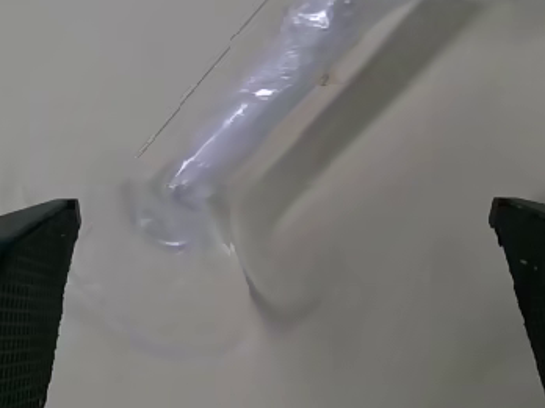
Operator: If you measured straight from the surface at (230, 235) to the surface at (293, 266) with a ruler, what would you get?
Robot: 2.3 cm
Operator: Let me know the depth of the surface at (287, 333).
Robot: 15.1 cm
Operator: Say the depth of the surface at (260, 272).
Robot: 16.2 cm
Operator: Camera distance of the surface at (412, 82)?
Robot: 13.9 cm
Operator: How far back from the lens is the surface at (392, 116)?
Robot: 14.2 cm
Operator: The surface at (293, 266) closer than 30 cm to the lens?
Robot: yep
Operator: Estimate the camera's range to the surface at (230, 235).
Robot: 16.9 cm
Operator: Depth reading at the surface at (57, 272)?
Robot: 9.0 cm
